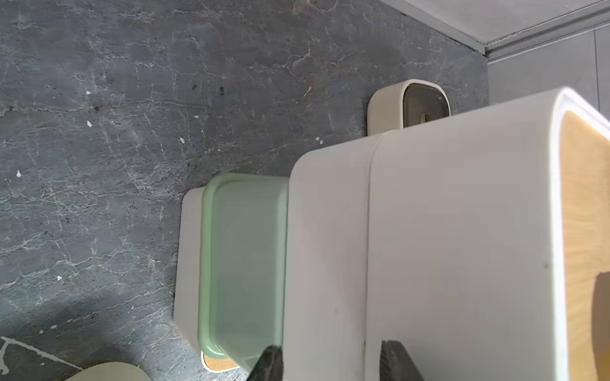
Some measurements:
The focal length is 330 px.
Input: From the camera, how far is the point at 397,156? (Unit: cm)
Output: 11.8 cm
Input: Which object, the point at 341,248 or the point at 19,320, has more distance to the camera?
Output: the point at 19,320
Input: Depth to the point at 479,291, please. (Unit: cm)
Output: 8.8 cm
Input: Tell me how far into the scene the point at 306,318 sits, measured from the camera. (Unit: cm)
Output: 15.4 cm
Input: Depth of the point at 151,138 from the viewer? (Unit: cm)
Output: 31.1 cm
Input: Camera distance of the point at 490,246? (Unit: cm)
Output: 8.6 cm
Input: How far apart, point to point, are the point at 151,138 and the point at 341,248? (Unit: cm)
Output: 24.1 cm
